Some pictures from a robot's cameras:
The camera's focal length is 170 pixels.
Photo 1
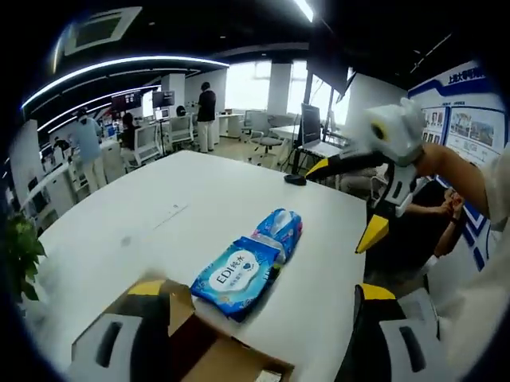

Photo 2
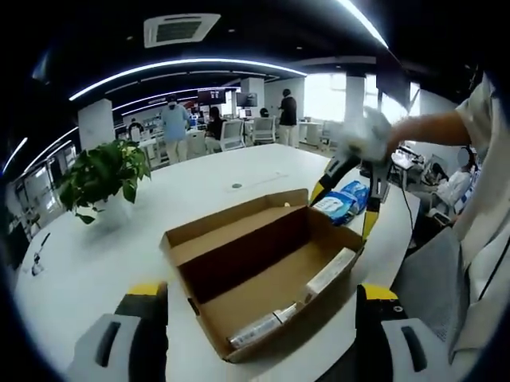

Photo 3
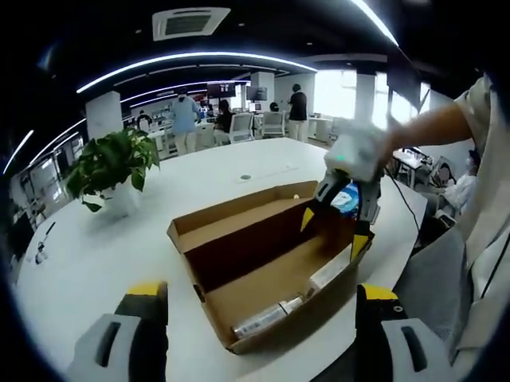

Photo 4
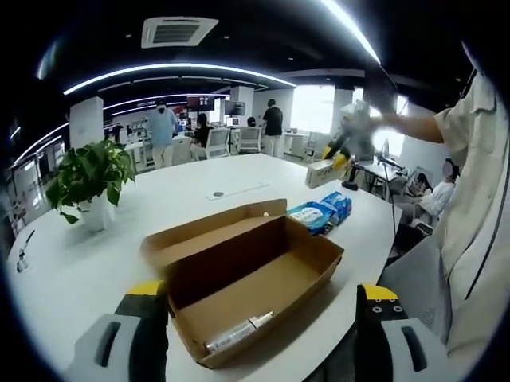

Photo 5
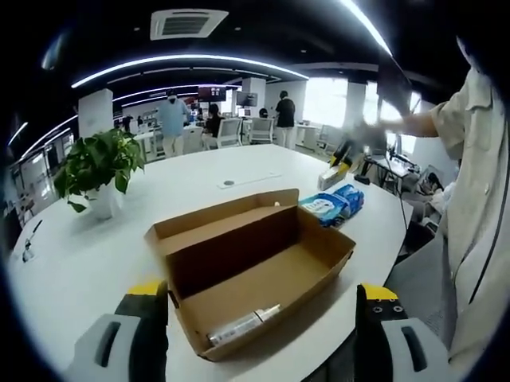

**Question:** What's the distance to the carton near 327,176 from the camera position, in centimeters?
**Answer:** Roughly 48.7 centimeters.

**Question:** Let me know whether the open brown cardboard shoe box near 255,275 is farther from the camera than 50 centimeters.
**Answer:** No

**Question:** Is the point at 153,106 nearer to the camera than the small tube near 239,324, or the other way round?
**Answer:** The small tube near 239,324 is in front.

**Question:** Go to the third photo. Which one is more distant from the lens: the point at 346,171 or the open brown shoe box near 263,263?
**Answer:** The open brown shoe box near 263,263 sits farther back.

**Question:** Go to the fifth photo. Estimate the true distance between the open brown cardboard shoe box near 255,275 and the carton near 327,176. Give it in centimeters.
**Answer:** approx 36.1 centimeters

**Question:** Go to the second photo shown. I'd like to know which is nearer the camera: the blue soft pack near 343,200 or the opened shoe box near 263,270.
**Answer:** The opened shoe box is nearer the lens.

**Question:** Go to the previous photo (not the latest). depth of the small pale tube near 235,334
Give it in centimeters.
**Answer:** Around 18.7 centimeters.

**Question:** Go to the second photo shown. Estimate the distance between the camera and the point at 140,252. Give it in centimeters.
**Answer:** It's about 34.2 centimeters away.

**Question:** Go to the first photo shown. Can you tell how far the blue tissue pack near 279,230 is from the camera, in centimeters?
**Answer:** I'd say 38.3 centimeters.

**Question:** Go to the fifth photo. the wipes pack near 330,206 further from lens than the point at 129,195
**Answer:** No

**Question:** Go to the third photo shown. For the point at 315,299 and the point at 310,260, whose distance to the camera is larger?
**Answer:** I'd go with the point at 310,260.

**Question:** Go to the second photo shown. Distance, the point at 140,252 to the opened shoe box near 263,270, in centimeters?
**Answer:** Around 32.1 centimeters.

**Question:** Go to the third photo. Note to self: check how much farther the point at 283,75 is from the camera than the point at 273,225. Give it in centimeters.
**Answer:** Around 446.2 centimeters, I think.

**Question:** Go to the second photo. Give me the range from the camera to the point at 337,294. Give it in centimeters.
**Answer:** It's roughly 26.3 centimeters from the lens.

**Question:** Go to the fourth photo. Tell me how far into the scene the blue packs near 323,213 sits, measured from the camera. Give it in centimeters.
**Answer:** 47.3 centimeters from the camera.

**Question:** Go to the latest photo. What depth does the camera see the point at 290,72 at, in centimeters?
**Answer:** I'd estimate 375.2 centimeters.

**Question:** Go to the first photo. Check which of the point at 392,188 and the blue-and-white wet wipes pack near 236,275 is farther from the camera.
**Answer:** It would be the blue-and-white wet wipes pack near 236,275.

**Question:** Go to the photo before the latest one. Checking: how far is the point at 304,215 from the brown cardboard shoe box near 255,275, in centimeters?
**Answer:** Just about 22.8 centimeters.

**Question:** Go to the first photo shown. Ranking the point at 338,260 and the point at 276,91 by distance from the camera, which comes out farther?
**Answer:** The point at 276,91 is the farther one.

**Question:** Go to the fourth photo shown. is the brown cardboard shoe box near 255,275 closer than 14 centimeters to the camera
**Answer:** No

